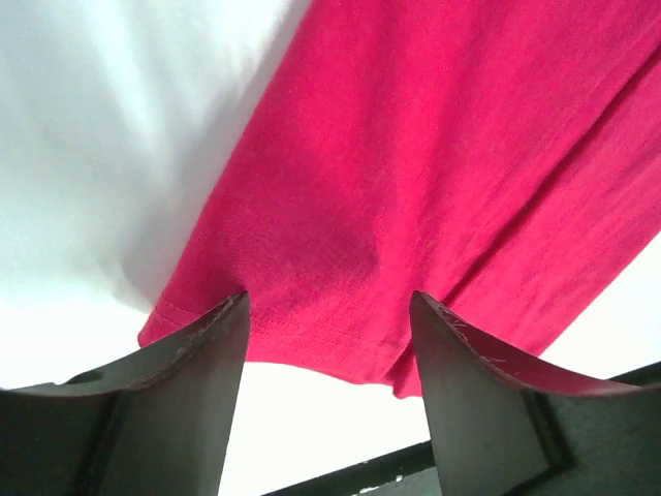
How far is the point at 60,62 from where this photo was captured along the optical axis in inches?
4.38

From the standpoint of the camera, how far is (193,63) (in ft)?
0.40

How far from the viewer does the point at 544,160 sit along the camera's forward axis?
0.585ft

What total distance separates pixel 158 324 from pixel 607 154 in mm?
213

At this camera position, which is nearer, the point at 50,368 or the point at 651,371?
the point at 50,368

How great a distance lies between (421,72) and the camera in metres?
0.14

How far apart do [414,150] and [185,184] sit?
0.09 m

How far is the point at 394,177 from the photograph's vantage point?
0.16 m

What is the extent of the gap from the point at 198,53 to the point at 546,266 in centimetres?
19.7

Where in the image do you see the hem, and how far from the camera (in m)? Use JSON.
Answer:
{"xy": [300, 353], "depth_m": 0.194}

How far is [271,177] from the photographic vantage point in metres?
0.14

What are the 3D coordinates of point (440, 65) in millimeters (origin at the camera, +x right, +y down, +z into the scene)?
(38, -63, 141)

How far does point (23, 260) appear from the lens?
5.35 inches

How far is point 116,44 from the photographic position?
0.11 metres

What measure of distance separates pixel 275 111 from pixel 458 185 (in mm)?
83

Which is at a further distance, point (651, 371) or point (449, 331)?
point (651, 371)

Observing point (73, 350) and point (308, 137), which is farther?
point (73, 350)

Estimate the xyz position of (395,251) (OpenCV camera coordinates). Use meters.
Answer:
(0.028, 0.003, 0.178)
